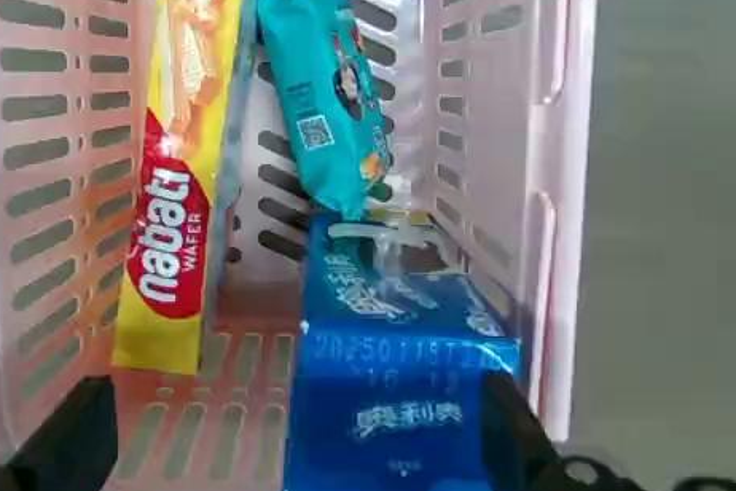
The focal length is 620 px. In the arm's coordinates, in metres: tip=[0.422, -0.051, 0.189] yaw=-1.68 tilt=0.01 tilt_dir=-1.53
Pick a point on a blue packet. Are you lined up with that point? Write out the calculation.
Blue packet: at (399, 388)
Where the gripper would land: (304, 362)
Error right in the image ≈ 0.025 m
Error up in the image ≈ -0.007 m
Image right, in the arm's axes = (cos(yaw), sin(yaw)) = (cos(-1.68), sin(-1.68)) = (-0.109, -0.994)
Image up, in the arm's axes = (-sin(yaw), cos(yaw)) = (0.994, -0.109)
Move = error right × image right + error up × image up = 0.025 × (-0.109, -0.994) + (-0.007) × (0.994, -0.109) = (-0.010, -0.024) m
New position = tip + move = (0.422, -0.051) + (-0.010, -0.024) = (0.412, -0.075) m
Length of the move = √((-0.010)² + (-0.024)²) = 0.026 m
Lined up (within 0.02 m)? 0.026 ≥ 0.02, so no
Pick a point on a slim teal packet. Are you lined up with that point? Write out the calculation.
Slim teal packet: at (322, 86)
Where the gripper would land: (304, 362)
Error right in the image ≈ 0.005 m
Error up in the image ≈ 0.073 m
Image right, in the arm's axes = (cos(yaw), sin(yaw)) = (cos(-1.68), sin(-1.68)) = (-0.109, -0.994)
Image up, in the arm's axes = (-sin(yaw), cos(yaw)) = (0.994, -0.109)
Move = error right × image right + error up × image up = 0.005 × (-0.109, -0.994) + 0.073 × (0.994, -0.109) = (0.072, -0.013) m
New position = tip + move = (0.422, -0.051) + (0.072, -0.013) = (0.494, -0.064) m
Length of the move = √(0.072² + (-0.013)²) = 0.073 m
Lined up (within 0.02 m)? 0.073 ≥ 0.02, so no
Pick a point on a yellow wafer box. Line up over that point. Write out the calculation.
Yellow wafer box: at (184, 190)
Where the gripper would land: (304, 362)
Error right in the image ≈ -0.049 m
Error up in the image ≈ 0.034 m
Image right, in the arm's axes = (cos(yaw), sin(yaw)) = (cos(-1.68), sin(-1.68)) = (-0.109, -0.994)
Image up, in the arm's axes = (-sin(yaw), cos(yaw)) = (0.994, -0.109)
Move = error right × image right + error up × image up = -0.049 × (-0.109, -0.994) + 0.034 × (0.994, -0.109) = (0.039, 0.045) m
New position = tip + move = (0.422, -0.051) + (0.039, 0.045) = (0.461, -0.006) m
Length of the move = √(0.039² + 0.045²) = 0.060 m
Lined up to begin with (within 0.02 m)? 0.060 ≥ 0.02, so no
